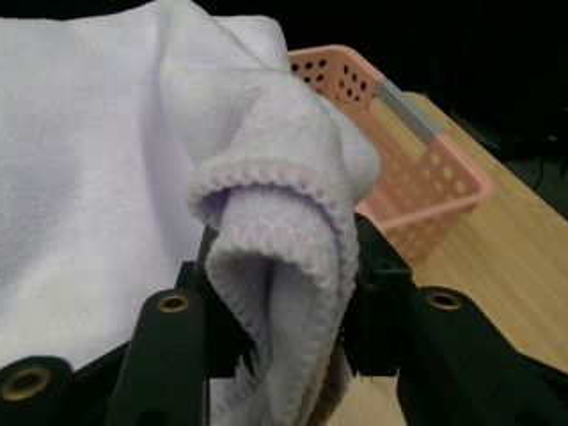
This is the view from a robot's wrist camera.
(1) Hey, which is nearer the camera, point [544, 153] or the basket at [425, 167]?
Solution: The basket at [425, 167].
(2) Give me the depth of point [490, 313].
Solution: 12.0 in.
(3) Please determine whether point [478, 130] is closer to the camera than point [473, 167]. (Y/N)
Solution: N.
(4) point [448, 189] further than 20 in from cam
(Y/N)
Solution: N.
